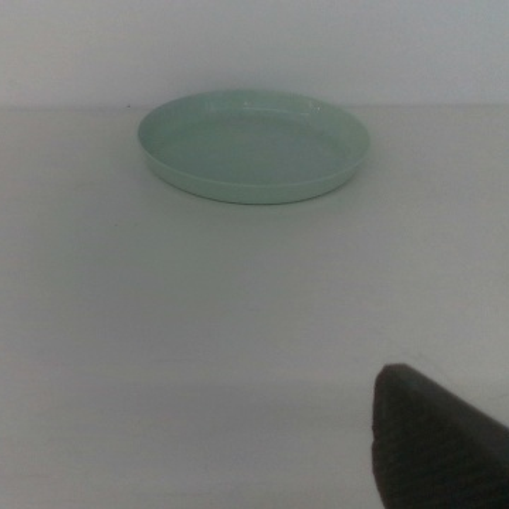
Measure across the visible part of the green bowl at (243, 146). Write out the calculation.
Real size ≈ 18.0 cm
Edges: (143, 147), (366, 147)
Size in the image = 366 - 143 = 223 px
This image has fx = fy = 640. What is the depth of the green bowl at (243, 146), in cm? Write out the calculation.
Distance from the camera = focal length * real size / size in the image = 640 * 18.0 / 223 = 51.7 cm
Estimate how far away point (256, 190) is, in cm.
45.5
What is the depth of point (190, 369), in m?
0.325
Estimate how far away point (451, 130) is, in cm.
57.6
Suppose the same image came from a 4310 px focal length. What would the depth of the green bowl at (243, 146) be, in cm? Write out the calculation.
Distance from the camera = focal length * real size / size in the image = 4310 * 18.0 / 223 = 347.9 cm
